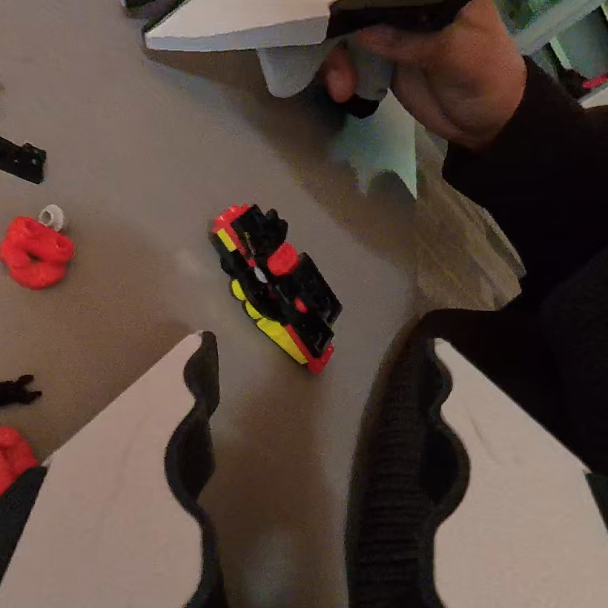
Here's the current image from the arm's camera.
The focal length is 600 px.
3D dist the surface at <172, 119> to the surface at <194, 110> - 0.016 metres
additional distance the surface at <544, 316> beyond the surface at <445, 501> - 0.152 metres
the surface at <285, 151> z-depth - 0.290 metres
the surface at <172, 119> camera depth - 0.236 metres
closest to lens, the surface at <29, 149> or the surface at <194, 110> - The surface at <29, 149>
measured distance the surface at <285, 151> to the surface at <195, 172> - 0.068 metres
